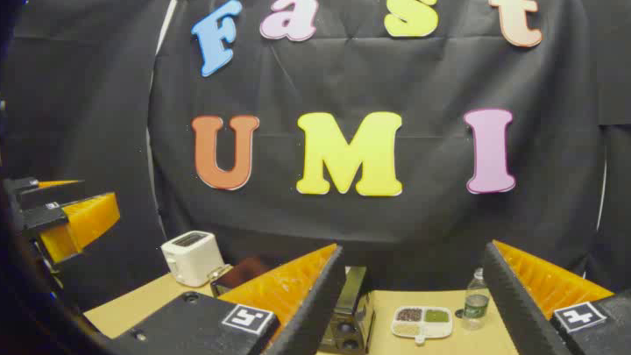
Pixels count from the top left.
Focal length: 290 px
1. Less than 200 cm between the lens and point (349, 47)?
yes
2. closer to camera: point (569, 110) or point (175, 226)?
Should be point (569, 110).
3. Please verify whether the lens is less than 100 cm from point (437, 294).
yes
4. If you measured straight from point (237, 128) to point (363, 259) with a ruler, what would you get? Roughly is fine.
Approximately 68 cm.
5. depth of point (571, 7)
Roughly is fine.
That's 50 cm.
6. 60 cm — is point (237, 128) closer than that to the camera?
no
